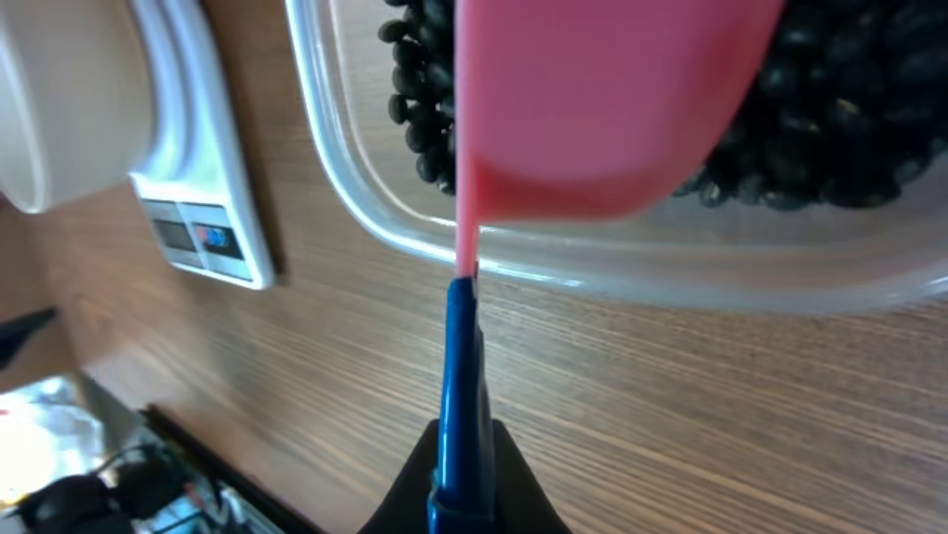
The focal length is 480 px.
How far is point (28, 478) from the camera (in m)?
1.665
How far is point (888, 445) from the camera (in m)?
0.143
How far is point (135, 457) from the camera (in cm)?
59.0
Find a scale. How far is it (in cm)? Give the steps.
Pixel: (188, 180)
Opposite edges: (147, 157), (236, 134)
Size in the image = √((236 - 147)² + (157 - 134)²) = 92 px
True size ≈ 5.9 cm
Distance = focal length · true size / size in the image = 480 · 5.9 / 92 = 30.8 cm
